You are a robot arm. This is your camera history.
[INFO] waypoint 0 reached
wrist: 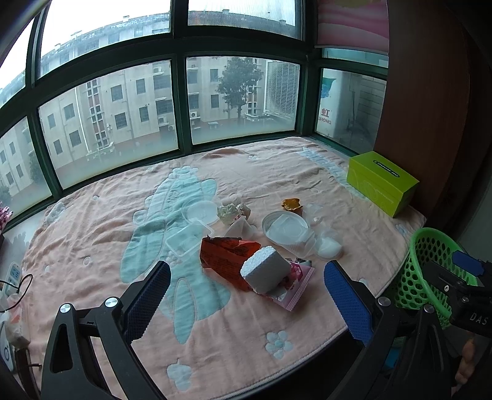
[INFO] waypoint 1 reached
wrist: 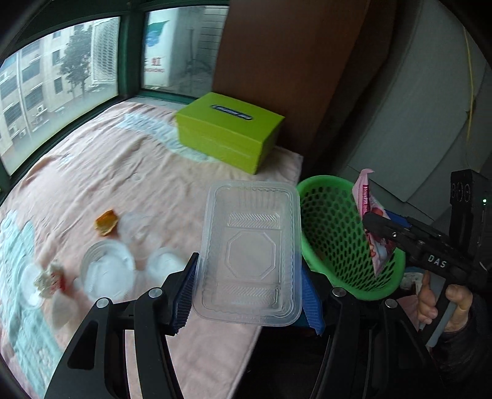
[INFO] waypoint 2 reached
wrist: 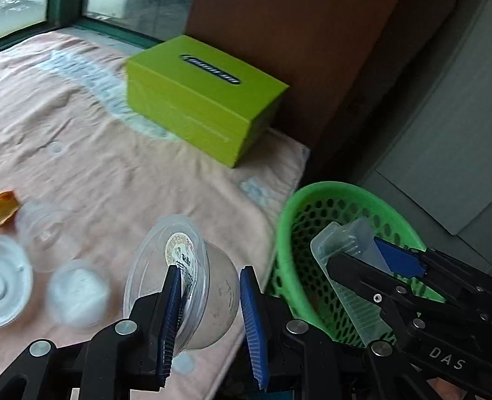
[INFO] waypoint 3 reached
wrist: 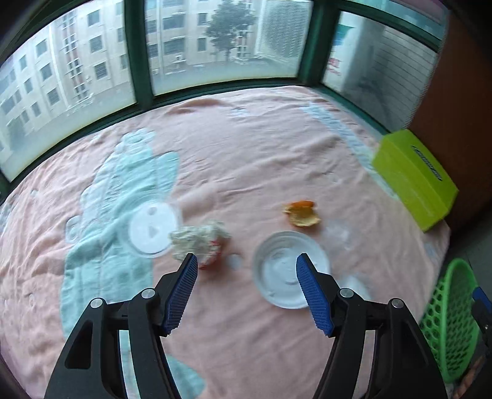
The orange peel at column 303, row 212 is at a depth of 256 millimetres.
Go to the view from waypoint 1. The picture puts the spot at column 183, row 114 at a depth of 352 millimetres.
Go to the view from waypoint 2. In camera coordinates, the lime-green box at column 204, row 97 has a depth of 337 millimetres.
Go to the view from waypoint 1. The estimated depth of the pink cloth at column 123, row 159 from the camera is 356 millimetres.
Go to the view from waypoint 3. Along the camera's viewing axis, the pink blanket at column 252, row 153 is 338 millimetres out.
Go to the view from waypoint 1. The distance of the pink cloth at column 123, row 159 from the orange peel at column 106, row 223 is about 183 millimetres.
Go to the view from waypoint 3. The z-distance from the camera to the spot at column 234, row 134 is 368 millimetres.
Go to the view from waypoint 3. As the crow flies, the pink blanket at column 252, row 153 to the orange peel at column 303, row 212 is 152 millimetres.
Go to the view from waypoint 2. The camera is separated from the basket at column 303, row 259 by 485 millimetres.
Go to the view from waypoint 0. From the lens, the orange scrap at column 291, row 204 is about 441 millimetres away.
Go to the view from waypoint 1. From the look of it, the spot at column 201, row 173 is 373 millimetres from the camera.
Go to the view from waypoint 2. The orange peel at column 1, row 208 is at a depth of 216 millimetres.
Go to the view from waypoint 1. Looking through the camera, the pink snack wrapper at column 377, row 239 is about 174 millimetres away.
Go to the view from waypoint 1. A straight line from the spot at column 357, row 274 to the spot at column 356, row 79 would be 672 millimetres long.
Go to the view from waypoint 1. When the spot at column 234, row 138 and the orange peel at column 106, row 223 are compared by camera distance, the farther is the spot at column 234, row 138.
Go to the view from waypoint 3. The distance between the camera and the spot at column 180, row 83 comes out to 454 millimetres.
